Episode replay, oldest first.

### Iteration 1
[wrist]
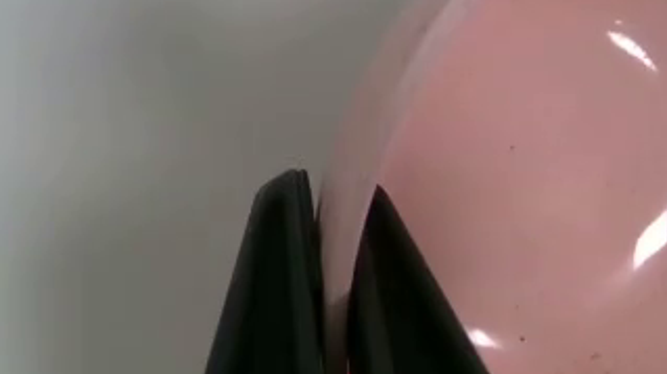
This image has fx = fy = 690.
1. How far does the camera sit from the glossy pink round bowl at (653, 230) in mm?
165 millimetres.
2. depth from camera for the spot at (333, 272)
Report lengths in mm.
90 millimetres.
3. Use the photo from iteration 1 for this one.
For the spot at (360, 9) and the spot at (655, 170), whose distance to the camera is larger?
The spot at (360, 9).

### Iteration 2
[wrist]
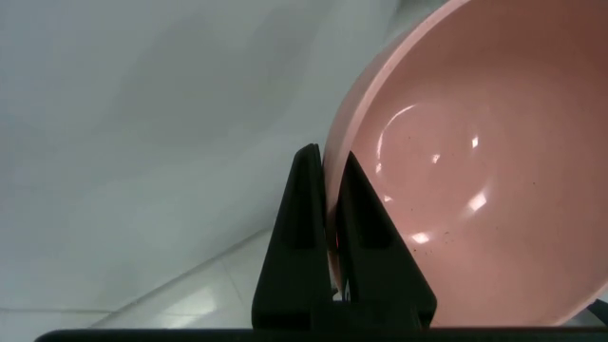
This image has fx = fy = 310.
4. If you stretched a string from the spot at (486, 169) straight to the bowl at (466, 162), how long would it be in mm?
12 millimetres.

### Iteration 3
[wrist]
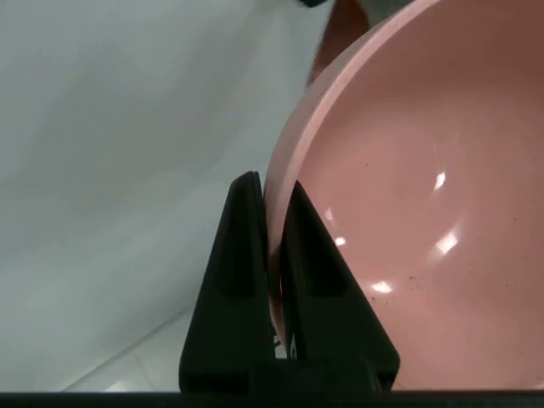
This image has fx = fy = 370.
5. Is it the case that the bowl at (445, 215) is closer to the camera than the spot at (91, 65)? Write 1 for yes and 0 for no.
0
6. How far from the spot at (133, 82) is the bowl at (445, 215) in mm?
158 millimetres.

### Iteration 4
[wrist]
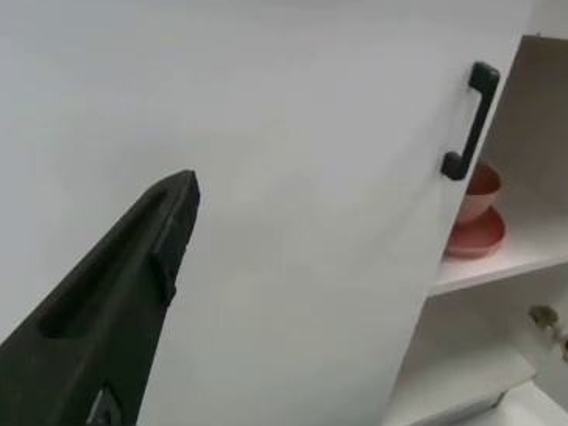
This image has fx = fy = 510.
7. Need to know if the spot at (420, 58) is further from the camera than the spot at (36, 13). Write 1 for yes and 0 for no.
1
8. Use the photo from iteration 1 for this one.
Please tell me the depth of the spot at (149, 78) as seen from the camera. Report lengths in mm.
181 millimetres.
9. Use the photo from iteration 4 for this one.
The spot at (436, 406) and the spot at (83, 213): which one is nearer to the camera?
The spot at (83, 213).
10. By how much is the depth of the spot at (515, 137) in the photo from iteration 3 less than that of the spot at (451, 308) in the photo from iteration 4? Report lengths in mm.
774 millimetres.
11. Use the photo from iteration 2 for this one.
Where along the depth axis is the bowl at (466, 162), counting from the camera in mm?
172 millimetres.
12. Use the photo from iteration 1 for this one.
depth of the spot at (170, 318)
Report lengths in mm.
167 millimetres.
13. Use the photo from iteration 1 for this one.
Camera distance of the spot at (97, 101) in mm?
174 millimetres.
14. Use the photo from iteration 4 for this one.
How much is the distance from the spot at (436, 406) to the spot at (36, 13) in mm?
739 millimetres.
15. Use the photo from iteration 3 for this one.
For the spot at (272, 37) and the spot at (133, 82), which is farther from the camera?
The spot at (272, 37).
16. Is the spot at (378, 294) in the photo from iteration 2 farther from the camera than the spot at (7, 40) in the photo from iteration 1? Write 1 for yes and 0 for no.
0
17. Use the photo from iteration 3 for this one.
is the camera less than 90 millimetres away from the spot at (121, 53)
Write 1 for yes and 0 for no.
0
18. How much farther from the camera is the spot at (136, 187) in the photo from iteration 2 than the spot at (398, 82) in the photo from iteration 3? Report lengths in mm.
90 millimetres.
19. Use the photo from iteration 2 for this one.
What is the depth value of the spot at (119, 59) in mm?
151 millimetres.
